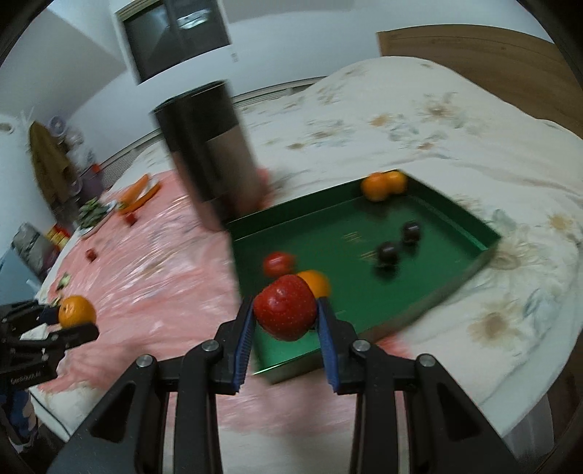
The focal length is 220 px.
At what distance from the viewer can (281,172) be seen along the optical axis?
0.453 m

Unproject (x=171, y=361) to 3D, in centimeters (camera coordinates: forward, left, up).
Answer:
(7.2, 4.5, -4.6)

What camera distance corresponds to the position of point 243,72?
1506mm

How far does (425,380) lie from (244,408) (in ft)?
0.481

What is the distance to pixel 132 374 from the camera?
2.16 inches

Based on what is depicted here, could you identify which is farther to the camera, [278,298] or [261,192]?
[261,192]

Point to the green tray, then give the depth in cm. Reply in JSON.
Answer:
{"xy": [430, 302], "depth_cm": 16.6}

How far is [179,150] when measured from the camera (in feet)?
0.746

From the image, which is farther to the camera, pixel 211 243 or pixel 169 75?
pixel 169 75

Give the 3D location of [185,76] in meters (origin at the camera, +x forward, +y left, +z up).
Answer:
(1.416, 0.874, 1.483)

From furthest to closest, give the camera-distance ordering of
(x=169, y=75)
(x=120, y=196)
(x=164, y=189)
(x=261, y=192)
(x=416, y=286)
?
1. (x=169, y=75)
2. (x=120, y=196)
3. (x=164, y=189)
4. (x=261, y=192)
5. (x=416, y=286)

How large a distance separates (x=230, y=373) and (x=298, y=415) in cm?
10.8

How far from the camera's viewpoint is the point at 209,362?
0.229 feet

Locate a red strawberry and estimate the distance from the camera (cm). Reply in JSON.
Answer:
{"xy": [285, 312], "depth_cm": 9.8}

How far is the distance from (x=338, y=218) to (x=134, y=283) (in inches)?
13.16

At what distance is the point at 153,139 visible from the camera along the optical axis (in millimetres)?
1737

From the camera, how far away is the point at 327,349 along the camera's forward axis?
0.085 metres

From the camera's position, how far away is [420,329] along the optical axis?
0.540 feet

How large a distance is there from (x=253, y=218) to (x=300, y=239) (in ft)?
0.247
